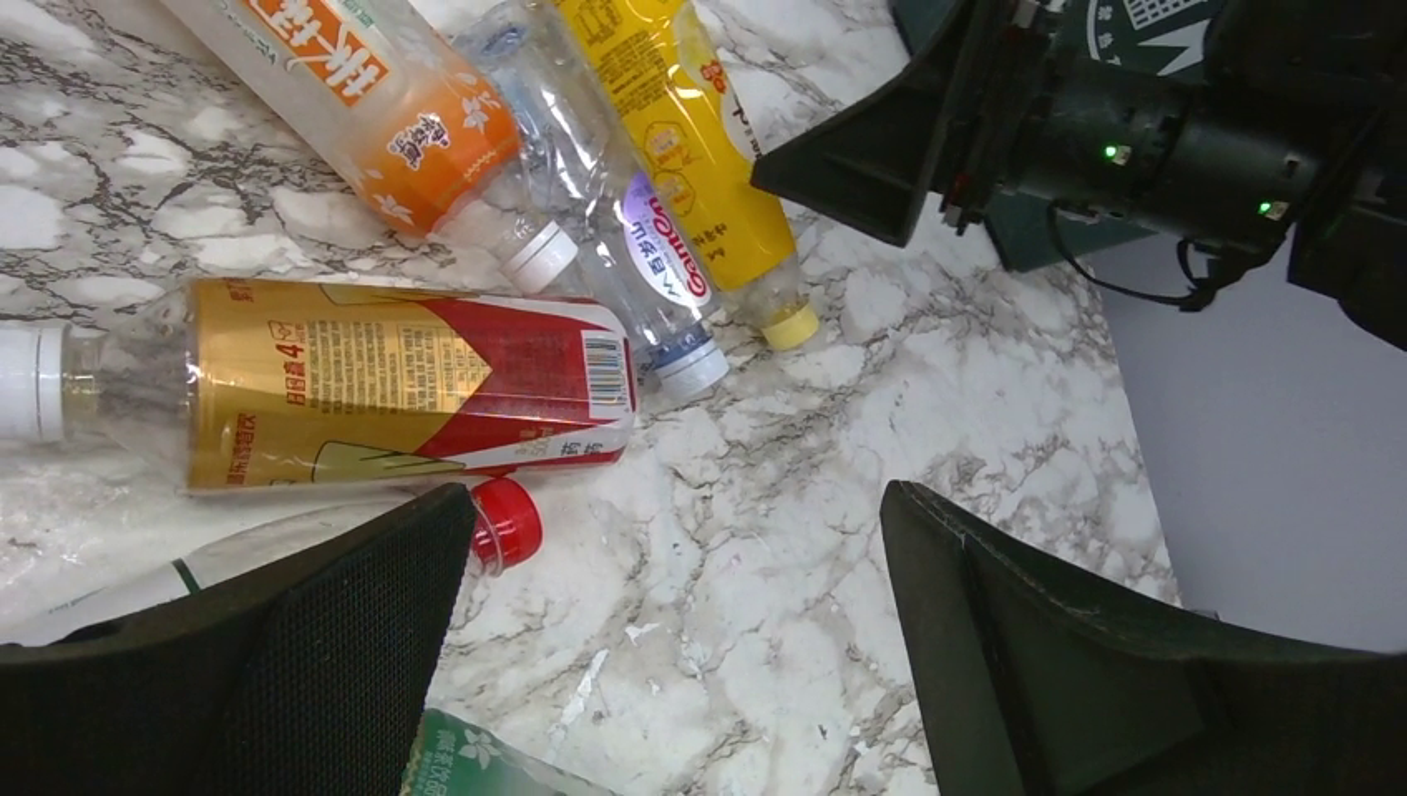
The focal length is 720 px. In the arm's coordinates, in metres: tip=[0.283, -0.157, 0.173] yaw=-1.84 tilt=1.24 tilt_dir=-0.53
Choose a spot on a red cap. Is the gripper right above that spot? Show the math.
Red cap: at (505, 543)
Where the gripper would land: (422, 550)
Offset right in the picture ~ 0.015 m
Offset up in the picture ~ 0.000 m
Picture right, in the arm's axes = (cos(yaw), sin(yaw)) = (cos(-1.84), sin(-1.84)) = (-0.266, -0.964)
Picture up, in the arm's axes = (-sin(yaw), cos(yaw)) = (0.964, -0.266)
Move = offset right * picture right + offset up * picture up = 0.015 * (-0.266, -0.964) + 0.000 * (0.964, -0.266) = (-0.004, -0.014) m
Target = tip + move = (0.283, -0.157) + (-0.004, -0.014) = (0.279, -0.171) m
Length of the move = sqrt((-0.004)**2 + (-0.014)**2) = 0.015 m
Lined up (within 0.02 m)? 0.015 < 0.02, so yes
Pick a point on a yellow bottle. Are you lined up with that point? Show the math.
Yellow bottle: at (647, 45)
Where the gripper would land: (422, 550)
Offset right in the picture ~ 0.056 m
Offset up in the picture ~ 0.221 m
Picture right, in the arm's axes = (cos(yaw), sin(yaw)) = (cos(-1.84), sin(-1.84)) = (-0.266, -0.964)
Picture up, in the arm's axes = (-sin(yaw), cos(yaw)) = (0.964, -0.266)
Move = offset right * picture right + offset up * picture up = 0.056 * (-0.266, -0.964) + 0.221 * (0.964, -0.266) = (0.198, -0.113) m
Target = tip + move = (0.283, -0.157) + (0.198, -0.113) = (0.481, -0.270) m
Length of the move = sqrt(0.198**2 + (-0.113)**2) = 0.228 m
Lined up (within 0.02 m)? 0.228 >= 0.02, so no
